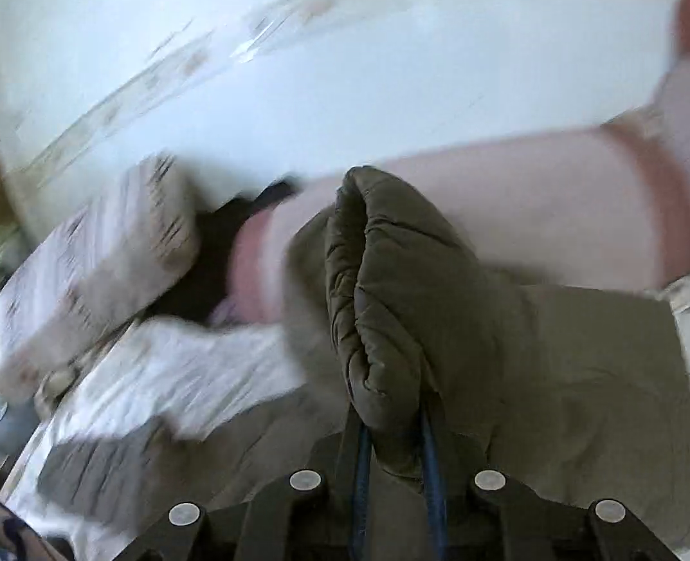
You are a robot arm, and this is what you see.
(1) From where the camera stands, is the spot at 369,386 or the spot at 179,249 closer?
Solution: The nearer to the camera, of the spot at 369,386 and the spot at 179,249, is the spot at 369,386.
(2) So how far away from us is the spot at 161,447 in this picture? (in centimeters) No need to be exact.
Solution: The camera depth at the spot at 161,447 is 46cm.
(3) Distance of the spot at 678,94 from camera < 93cm? (Y/N)
Solution: Y
(4) How far from the camera would you say the spot at 71,446 is? (in centimeters) No need to be exact.
Solution: Relative to the camera, the spot at 71,446 sits at a depth of 56cm.
(5) How far would I have to move to get from the spot at 96,204 to the spot at 166,444 in a straight line? (in centimeters) No need to be exact.
Solution: As the crow flies, the spot at 96,204 to the spot at 166,444 is 55cm.
(6) Assess if the spot at 96,204 is at a larger distance from the camera than the spot at 166,444. (Y/N)
Solution: Y
